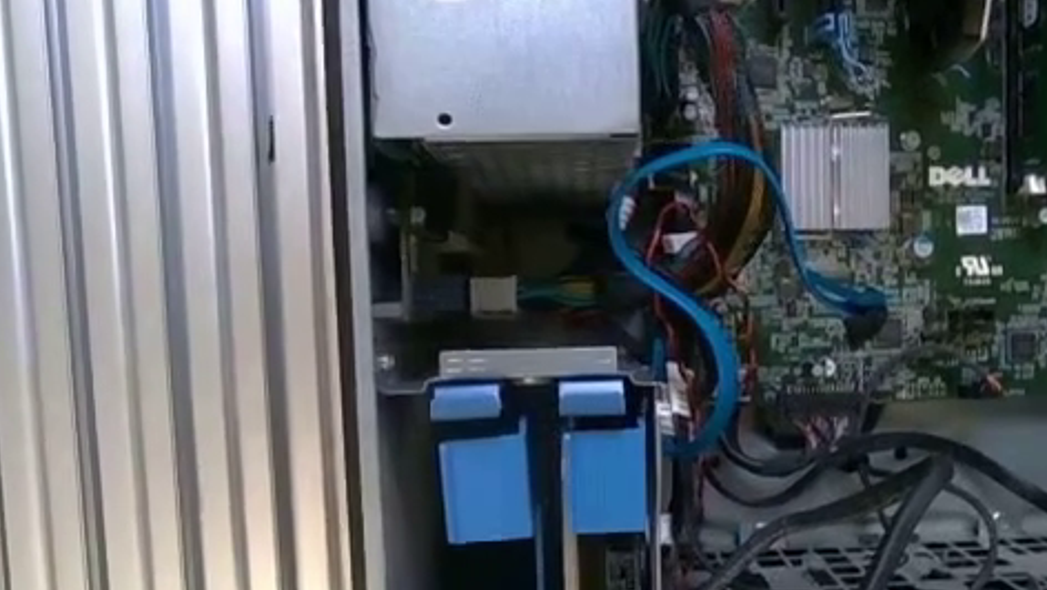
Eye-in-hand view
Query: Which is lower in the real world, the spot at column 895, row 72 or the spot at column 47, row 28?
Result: spot at column 47, row 28
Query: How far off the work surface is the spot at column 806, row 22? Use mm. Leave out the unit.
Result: 36
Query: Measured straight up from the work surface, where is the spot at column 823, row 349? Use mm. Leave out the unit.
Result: 34
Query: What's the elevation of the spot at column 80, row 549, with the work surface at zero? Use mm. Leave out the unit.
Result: 0
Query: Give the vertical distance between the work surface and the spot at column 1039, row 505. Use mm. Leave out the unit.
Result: 46
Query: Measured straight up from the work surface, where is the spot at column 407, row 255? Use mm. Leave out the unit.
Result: 146
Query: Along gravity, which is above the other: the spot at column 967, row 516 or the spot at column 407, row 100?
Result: spot at column 407, row 100
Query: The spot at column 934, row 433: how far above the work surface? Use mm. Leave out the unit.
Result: 25
